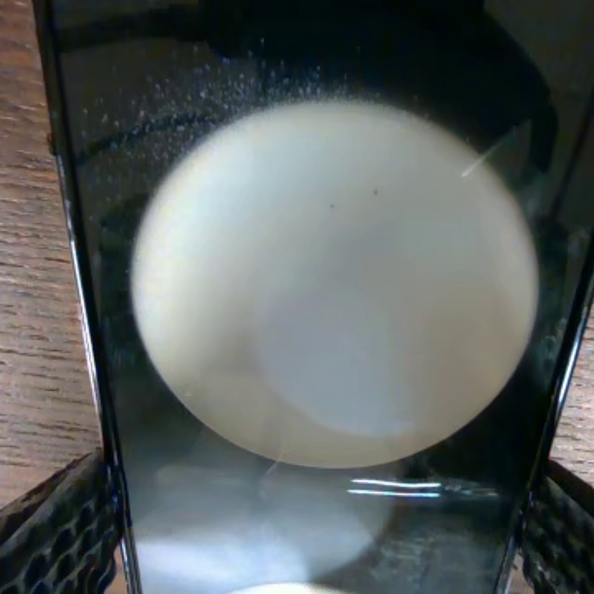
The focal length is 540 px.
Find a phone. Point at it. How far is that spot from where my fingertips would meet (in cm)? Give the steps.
Where the fingertips would meet: pixel (325, 487), depth ≈ 9.5 cm
Phone: pixel (522, 75), depth ≈ 6.4 cm
Ahead = object depth - fingertip depth = 6.4 - 9.5 = -3.1 cm
Right of the fingertips ≈ 2.4 cm
Down from the fingertips ≈ -6.1 cm
Total distance = √(ahead² + right² + down²) = √((-3.1)² + 2.4² + (-6.1)²) = 7.3 cm
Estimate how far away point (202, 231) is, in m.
0.071
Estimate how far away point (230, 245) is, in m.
0.071
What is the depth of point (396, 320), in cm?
7.5
